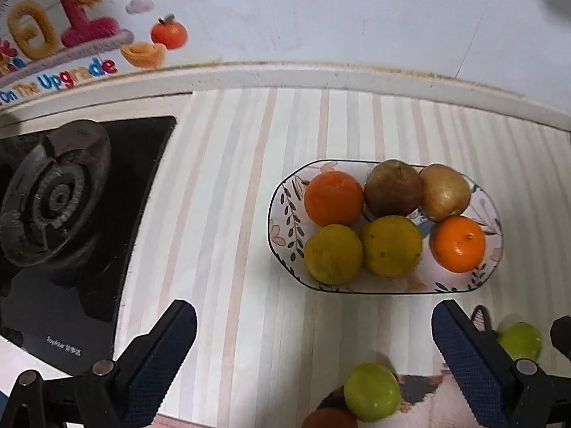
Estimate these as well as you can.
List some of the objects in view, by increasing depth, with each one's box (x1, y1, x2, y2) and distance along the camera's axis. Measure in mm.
1. green apple: [343, 363, 402, 422]; 233 mm
2. green apple: [498, 322, 542, 362]; 250 mm
3. yellow-green citrus fruit: [304, 224, 363, 285]; 278 mm
4. yellow-green citrus fruit: [361, 216, 423, 279]; 278 mm
5. orange fruit: [430, 215, 486, 273]; 290 mm
6. brown round fruit: [420, 163, 471, 222]; 303 mm
7. brown round fruit: [364, 159, 423, 218]; 307 mm
8. orange fruit: [304, 170, 364, 227]; 308 mm
9. patterned oval plate: [268, 160, 503, 294]; 341 mm

